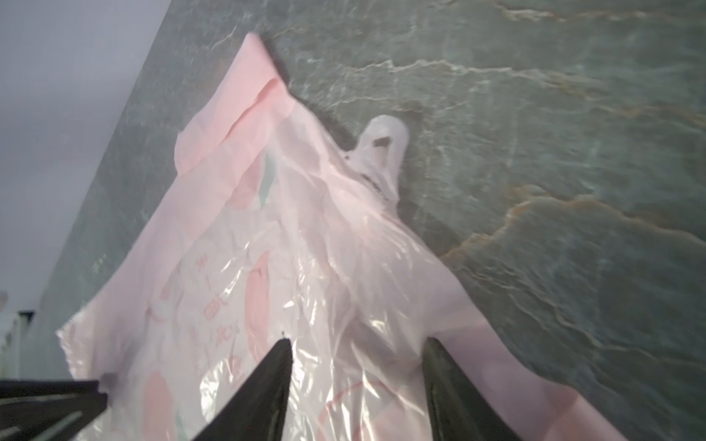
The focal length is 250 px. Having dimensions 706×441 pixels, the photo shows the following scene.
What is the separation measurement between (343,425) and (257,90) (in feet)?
0.671

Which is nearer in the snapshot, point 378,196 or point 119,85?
point 378,196

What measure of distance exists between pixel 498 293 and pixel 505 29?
103 mm

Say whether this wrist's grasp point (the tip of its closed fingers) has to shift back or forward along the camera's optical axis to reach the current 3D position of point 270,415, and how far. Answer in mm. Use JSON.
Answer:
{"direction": "back", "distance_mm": 19}

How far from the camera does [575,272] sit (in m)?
0.081

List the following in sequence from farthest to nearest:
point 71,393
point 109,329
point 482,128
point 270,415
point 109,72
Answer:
1. point 109,72
2. point 109,329
3. point 71,393
4. point 482,128
5. point 270,415

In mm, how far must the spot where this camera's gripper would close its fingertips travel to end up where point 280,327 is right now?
59

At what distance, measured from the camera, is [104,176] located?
0.358 meters

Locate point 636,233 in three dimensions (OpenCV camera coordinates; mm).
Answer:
(85, 6, 75)

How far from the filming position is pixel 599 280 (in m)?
0.078

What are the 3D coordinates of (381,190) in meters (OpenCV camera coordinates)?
(0.012, -0.010, 0.121)

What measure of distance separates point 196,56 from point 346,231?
0.276 m

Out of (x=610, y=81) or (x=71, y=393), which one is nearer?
(x=610, y=81)

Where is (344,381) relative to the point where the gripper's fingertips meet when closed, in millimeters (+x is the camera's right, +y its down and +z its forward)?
(-4, 19, 15)

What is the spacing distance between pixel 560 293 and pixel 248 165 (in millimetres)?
185

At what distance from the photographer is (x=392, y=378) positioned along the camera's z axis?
0.101 metres

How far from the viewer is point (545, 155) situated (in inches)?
3.58

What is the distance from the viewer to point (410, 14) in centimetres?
13.3

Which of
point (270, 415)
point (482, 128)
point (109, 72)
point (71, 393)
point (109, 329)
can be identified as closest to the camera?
point (270, 415)

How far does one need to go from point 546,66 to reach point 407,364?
123 millimetres

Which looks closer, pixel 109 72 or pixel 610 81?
pixel 610 81

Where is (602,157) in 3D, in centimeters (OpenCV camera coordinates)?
(8.2, -1.7, 8.3)

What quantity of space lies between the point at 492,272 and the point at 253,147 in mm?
165

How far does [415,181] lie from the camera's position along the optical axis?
0.115 metres

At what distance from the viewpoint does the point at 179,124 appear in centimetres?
25.7

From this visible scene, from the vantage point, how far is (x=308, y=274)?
0.130 meters

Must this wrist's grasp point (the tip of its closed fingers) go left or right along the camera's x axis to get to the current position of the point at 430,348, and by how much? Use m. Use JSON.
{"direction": "right", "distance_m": 0.027}
